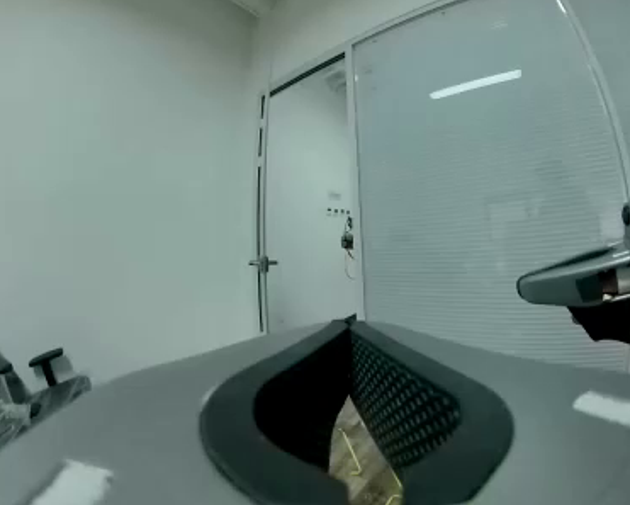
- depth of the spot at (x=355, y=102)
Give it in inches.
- 48.7 in
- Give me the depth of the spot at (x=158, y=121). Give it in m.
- 1.436 m
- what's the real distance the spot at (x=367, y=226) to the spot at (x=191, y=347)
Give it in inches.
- 55.0 in
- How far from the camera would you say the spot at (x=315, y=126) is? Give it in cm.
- 150.0 cm
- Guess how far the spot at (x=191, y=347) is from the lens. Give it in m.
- 1.660 m
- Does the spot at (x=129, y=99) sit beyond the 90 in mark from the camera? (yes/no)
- no
